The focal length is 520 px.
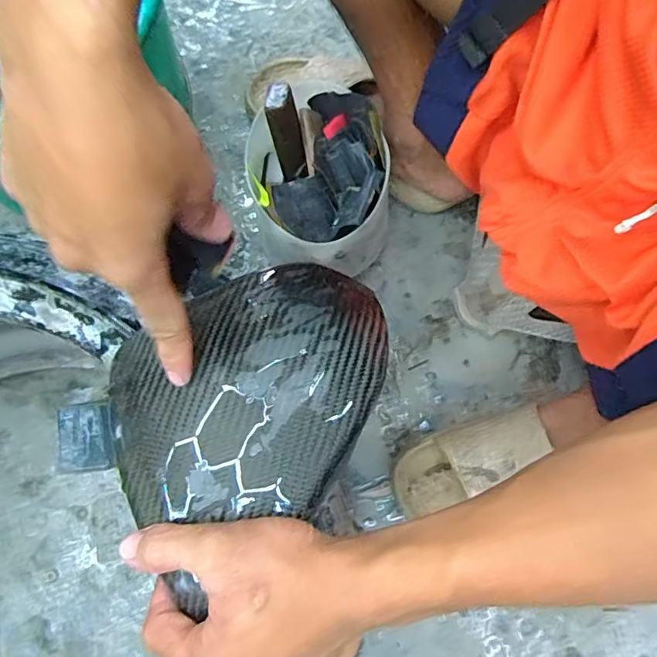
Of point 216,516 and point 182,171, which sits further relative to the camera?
point 216,516

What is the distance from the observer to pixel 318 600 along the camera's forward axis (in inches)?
9.83

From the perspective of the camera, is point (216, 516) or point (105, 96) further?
point (216, 516)

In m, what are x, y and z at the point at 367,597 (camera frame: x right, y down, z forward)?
(0.019, 0.128, 0.247)

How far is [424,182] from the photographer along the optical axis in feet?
1.912

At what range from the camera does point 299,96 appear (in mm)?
522

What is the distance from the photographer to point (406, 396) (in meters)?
0.566

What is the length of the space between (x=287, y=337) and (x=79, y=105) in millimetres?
174

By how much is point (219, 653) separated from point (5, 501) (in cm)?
40.4

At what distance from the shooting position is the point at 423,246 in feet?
2.027

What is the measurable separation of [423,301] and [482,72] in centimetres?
26.5

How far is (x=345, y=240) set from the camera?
472 mm

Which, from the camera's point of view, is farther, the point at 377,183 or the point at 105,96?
the point at 377,183

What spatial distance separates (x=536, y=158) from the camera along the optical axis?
38.8 cm

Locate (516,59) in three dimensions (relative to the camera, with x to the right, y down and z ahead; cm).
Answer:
(13.8, -19.7, 38.1)

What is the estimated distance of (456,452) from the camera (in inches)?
19.20

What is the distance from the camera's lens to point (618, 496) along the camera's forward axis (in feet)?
0.705

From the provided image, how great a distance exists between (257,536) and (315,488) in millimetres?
47

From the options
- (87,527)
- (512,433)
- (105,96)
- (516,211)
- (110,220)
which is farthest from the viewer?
(87,527)

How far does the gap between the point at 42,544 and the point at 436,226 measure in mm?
552

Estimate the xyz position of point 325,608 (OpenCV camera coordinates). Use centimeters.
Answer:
(-0.1, 13.5, 25.0)

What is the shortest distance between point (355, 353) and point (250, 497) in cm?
10.6

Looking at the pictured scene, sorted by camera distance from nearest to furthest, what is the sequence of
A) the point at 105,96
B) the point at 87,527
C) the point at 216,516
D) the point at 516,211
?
the point at 105,96, the point at 216,516, the point at 516,211, the point at 87,527
